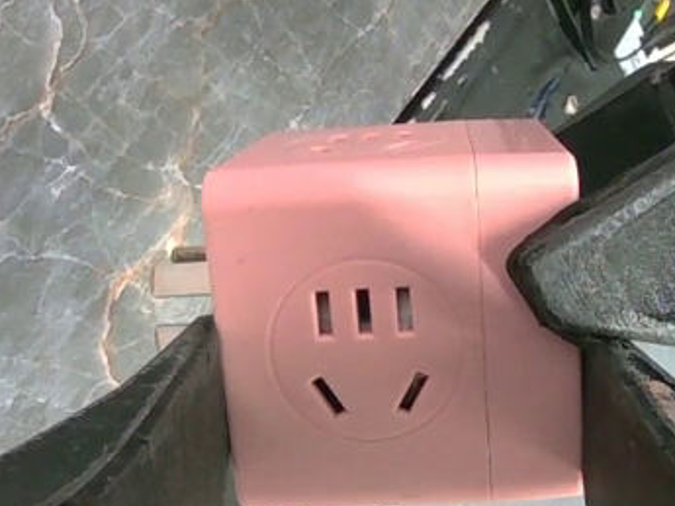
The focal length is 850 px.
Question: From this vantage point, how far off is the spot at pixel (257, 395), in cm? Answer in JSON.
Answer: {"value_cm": 13.1}

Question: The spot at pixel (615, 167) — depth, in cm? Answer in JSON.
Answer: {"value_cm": 18.2}

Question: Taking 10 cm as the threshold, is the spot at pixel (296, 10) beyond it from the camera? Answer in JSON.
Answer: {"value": true}

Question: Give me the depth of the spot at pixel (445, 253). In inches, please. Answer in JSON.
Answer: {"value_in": 4.9}

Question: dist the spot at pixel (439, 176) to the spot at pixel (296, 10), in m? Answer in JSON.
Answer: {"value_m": 0.240}

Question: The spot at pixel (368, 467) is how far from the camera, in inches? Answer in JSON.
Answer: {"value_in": 5.3}

